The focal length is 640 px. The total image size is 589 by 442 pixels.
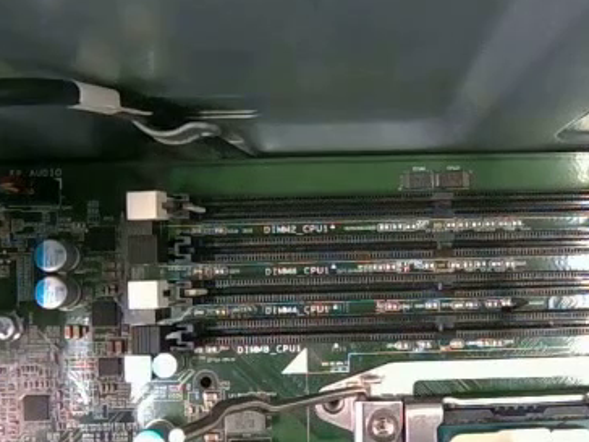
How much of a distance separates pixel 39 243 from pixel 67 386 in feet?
0.122

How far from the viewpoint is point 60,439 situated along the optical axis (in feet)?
0.548

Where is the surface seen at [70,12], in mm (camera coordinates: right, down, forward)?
(-29, -28, 92)

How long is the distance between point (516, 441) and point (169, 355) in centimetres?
8.8

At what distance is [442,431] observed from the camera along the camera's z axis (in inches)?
5.99

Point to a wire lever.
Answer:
(285, 405)

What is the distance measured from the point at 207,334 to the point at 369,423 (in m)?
0.046

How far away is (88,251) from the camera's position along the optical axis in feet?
0.560

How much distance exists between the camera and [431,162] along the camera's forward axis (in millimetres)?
164

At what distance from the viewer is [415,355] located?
160mm

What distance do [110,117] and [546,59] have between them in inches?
3.34

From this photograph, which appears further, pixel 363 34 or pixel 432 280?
pixel 432 280

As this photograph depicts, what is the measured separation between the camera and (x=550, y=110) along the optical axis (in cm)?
13.1

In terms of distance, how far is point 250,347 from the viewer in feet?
0.540

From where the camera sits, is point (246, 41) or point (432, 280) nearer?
point (246, 41)

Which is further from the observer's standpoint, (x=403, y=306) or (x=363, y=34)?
(x=403, y=306)

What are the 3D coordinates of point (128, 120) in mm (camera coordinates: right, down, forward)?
(-34, -20, 141)

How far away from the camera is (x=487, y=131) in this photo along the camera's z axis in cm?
14.8
